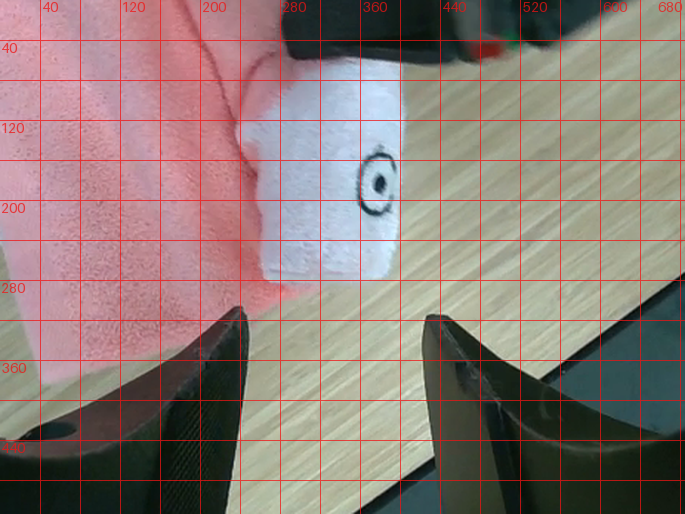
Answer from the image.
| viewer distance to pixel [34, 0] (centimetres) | 18.6 |
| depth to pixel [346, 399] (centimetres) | 25.2 |
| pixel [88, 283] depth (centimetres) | 21.4 |
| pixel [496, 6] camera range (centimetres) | 10.3 |
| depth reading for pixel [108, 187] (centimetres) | 20.6 |
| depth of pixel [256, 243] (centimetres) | 22.2 |
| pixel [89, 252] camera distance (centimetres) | 21.1 |
